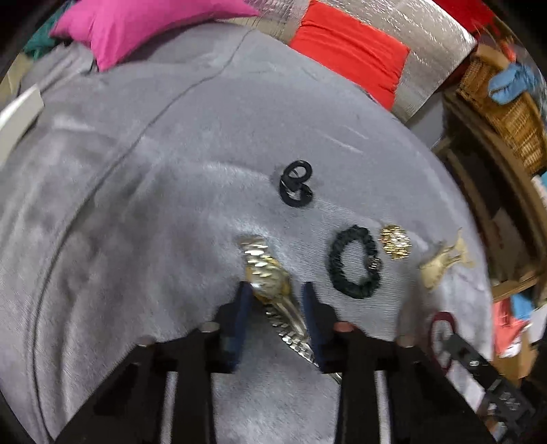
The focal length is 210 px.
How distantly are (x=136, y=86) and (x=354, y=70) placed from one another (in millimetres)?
603

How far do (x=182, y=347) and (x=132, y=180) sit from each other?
0.435ft

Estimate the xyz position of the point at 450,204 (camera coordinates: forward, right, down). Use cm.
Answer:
(31.8, 36.7, -6.3)

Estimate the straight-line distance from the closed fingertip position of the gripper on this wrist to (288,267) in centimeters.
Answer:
1.9

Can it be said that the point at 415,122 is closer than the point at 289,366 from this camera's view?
No

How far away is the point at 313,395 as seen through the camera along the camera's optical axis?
0.101 m

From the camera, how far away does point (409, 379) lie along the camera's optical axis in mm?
47

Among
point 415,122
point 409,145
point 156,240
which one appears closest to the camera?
point 156,240

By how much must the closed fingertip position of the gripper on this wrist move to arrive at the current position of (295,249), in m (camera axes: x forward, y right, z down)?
(0.017, 0.016, -0.024)

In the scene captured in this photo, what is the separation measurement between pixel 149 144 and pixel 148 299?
0.135m

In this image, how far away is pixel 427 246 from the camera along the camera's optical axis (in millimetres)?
206

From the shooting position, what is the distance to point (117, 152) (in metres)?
0.137

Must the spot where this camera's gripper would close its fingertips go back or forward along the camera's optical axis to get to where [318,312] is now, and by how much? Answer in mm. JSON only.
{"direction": "back", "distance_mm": 38}

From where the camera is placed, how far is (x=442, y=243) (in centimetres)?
23.4

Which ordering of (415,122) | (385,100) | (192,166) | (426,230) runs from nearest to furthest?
(192,166) → (426,230) → (385,100) → (415,122)

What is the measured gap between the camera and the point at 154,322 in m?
0.097

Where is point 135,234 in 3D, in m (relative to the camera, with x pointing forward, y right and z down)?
(0.118, -0.091, 0.000)

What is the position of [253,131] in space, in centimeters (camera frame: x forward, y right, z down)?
(20.0, -2.1, -10.7)

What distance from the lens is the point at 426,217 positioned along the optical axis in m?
0.244

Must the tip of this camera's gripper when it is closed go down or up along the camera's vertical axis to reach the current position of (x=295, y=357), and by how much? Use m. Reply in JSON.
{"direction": "down", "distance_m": 0.039}

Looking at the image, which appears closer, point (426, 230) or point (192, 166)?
point (192, 166)

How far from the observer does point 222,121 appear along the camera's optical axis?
195 mm

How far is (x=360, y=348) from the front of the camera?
6.4cm

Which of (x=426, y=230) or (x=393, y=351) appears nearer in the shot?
(x=393, y=351)

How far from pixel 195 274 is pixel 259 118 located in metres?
0.189

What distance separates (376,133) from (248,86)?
9.45 inches

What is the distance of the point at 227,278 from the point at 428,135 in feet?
3.727
